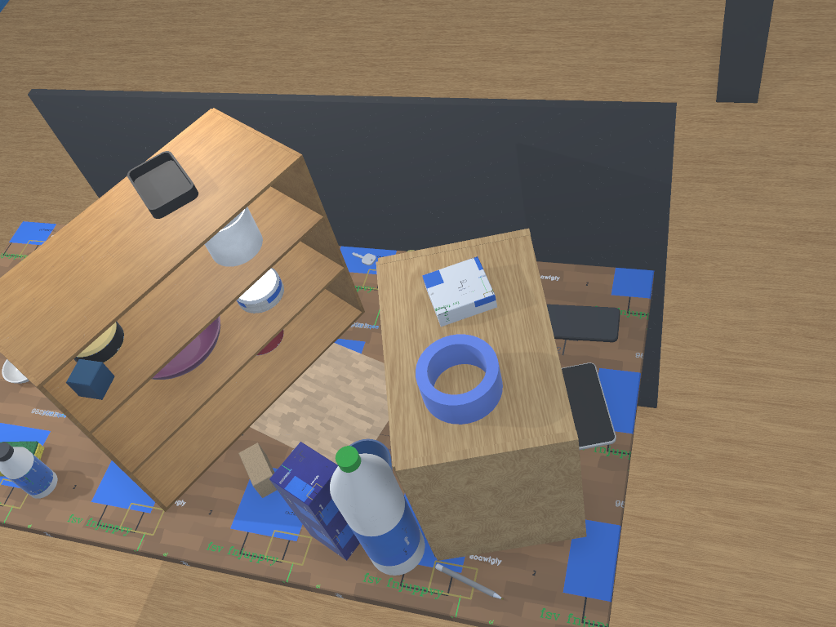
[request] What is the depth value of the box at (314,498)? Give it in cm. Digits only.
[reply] 118
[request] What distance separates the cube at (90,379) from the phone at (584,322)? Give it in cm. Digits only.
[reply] 82
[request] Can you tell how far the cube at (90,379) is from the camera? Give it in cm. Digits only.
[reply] 124
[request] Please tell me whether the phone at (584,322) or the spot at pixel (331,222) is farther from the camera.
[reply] spot at pixel (331,222)
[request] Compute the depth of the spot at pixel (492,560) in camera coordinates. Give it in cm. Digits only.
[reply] 129
